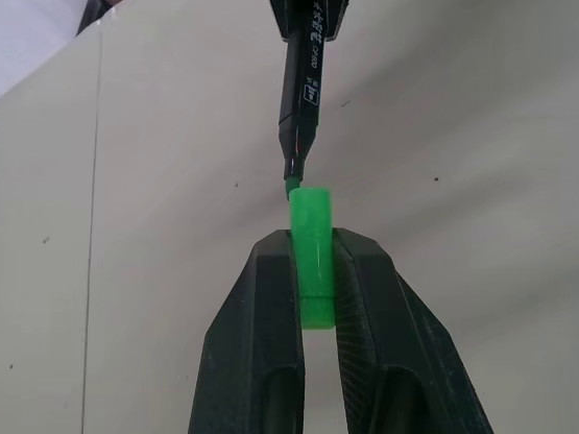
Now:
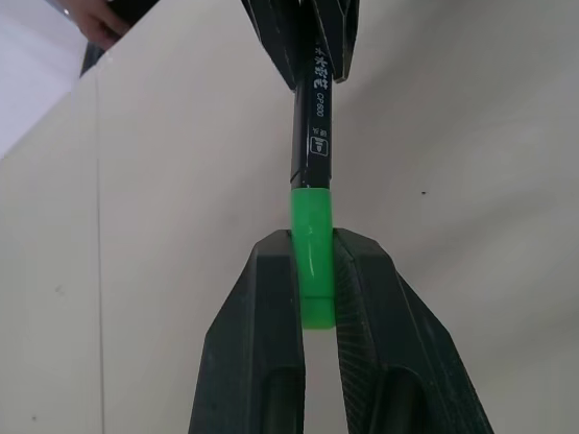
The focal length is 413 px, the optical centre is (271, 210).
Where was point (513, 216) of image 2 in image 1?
[483, 197]
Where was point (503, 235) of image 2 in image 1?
[469, 211]
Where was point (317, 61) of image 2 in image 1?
moved
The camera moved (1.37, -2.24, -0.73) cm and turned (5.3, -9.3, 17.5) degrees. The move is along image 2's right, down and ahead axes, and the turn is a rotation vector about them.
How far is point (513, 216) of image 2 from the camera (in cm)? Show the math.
In image 1: (483, 197)
Lens distortion: small
Corrected for the turn = (483, 197) rotated by (-5.3, 9.3, -17.5) degrees = (564, 155)
Parallax in y = 155 - 216 = -61 px
Pixels from centre = 155 - 210 = -55 px
Depth = (focal length * move down - pixels from centre * move ahead) / parallax = (413 * (-2.24) - (-55) * (-0.73)) / (-61) = (-925.12 - 40.15) / (-61) = -965.27 / (-61) = 15.8 cm
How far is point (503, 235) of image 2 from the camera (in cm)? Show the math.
In image 1: (469, 211)
Lens distortion: small
Corrected for the turn = (469, 211) rotated by (-5.3, 9.3, -17.5) degrees = (554, 174)
Parallax in y = 174 - 235 = -61 px
Pixels from centre = 174 - 210 = -36 px
Depth = (focal length * move down - pixels from centre * move ahead) / parallax = (413 * (-2.24) - (-36) * (-0.73)) / (-61) = (-925.12 - 26.28) / (-61) = -951.4 / (-61) = 15.6 cm
